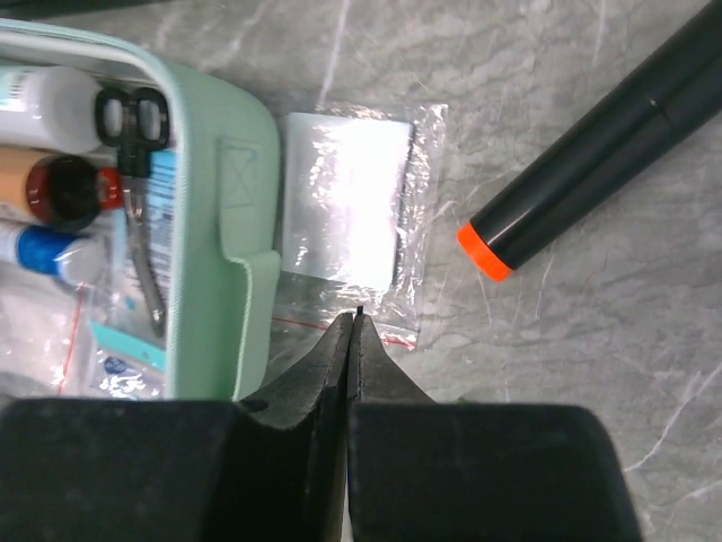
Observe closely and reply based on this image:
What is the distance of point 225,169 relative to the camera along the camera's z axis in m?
0.20

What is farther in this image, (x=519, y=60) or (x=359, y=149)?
(x=359, y=149)

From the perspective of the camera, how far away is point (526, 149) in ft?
0.71

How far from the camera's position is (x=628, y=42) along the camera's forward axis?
19.7 centimetres

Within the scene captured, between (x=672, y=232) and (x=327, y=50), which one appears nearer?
(x=672, y=232)

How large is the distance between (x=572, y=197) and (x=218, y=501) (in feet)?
0.62

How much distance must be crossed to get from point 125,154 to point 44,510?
0.861ft

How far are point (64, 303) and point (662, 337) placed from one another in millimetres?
351

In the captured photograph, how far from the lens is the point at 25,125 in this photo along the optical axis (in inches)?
9.23

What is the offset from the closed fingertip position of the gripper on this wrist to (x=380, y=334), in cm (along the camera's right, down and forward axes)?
(1.2, 2.0, 10.7)

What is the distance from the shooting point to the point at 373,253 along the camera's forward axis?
248mm

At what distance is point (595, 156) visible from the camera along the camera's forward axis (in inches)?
7.18

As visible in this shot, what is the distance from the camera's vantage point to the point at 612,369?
0.23 meters

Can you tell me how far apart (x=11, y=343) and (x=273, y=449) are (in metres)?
0.36

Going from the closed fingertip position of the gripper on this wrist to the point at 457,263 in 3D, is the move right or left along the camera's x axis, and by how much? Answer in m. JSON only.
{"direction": "right", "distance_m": 0.052}

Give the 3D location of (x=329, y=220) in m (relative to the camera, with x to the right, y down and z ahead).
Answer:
(-0.022, -0.027, 0.251)

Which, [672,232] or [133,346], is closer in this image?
[672,232]

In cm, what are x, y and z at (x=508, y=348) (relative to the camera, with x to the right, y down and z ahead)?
(7.5, 4.3, 23.9)

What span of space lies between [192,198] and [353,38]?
0.394 ft

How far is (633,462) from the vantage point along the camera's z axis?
23.3cm

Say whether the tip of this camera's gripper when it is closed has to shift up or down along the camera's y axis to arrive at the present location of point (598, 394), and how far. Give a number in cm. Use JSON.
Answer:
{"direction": "down", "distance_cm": 4.8}

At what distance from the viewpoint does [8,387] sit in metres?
0.32

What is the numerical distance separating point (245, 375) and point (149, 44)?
0.20 meters

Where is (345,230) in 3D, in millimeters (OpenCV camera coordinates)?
(-14, -21, 249)

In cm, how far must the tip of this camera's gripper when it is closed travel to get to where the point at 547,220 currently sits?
10.2
